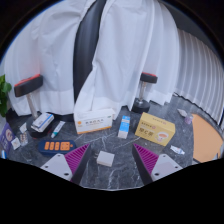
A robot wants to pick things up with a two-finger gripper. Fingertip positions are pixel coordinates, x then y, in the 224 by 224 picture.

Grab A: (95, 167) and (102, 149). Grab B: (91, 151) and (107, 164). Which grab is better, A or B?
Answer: A

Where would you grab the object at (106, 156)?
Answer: [[95, 156], [115, 162]]

